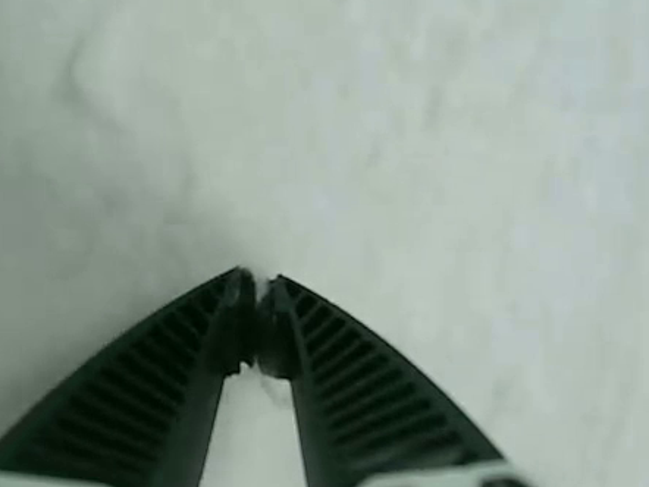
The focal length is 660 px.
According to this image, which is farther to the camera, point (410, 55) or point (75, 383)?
point (410, 55)

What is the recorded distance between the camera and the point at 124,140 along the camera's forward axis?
132 millimetres

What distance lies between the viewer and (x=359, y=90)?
140 millimetres

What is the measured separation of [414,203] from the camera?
0.142 metres

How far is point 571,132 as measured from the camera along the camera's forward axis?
0.488 ft

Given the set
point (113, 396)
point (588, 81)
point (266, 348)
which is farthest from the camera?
point (588, 81)

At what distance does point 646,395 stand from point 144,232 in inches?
4.46

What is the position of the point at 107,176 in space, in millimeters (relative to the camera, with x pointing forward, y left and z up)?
(132, 44, 14)

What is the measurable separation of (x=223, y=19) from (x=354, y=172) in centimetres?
4.2

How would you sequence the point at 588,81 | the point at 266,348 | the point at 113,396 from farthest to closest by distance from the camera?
1. the point at 588,81
2. the point at 266,348
3. the point at 113,396

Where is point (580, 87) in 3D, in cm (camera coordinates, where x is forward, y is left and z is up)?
(14.9, -5.7, 3.5)

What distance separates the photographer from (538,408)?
0.479ft

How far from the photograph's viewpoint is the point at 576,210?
14.8 cm

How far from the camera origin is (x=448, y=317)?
143mm

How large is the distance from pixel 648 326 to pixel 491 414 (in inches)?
1.58

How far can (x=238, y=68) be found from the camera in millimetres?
135

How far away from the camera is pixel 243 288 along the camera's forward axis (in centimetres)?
12.5

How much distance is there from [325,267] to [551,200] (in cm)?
5.3

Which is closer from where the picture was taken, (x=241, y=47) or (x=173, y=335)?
(x=173, y=335)

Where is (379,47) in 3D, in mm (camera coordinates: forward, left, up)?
(140, -12, 42)

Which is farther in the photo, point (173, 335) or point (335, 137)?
point (335, 137)

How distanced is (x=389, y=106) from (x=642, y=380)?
3.19 inches
